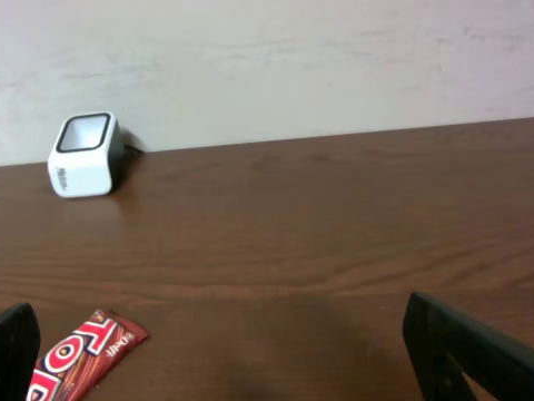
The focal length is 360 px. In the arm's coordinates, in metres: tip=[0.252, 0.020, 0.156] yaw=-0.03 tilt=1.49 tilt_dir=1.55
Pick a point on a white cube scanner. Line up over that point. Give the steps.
White cube scanner: at (85, 155)
Spot straight below the gripper: below the picture
Gap right in the picture ≈ -0.187 m
Gap up in the picture ≈ 0.377 m
Picture right, in the arm's axes = (cos(yaw), sin(yaw)) = (cos(-0.03), sin(-0.03)) = (1.000, -0.030)
Picture up, in the arm's axes = (-sin(yaw), cos(yaw)) = (0.030, 1.000)
Move = gap right × picture right + gap up × picture up = -0.187 × (1.000, -0.030) + 0.377 × (0.030, 1.000) = (-0.176, 0.383) m
Target = tip + move = (0.252, 0.020) + (-0.176, 0.383) = (0.076, 0.403) m
Distance to move = √((-0.176)² + 0.383²) = 0.422 m
Lined up before moving (within 0.02 m)? 0.422 ≥ 0.02, so no
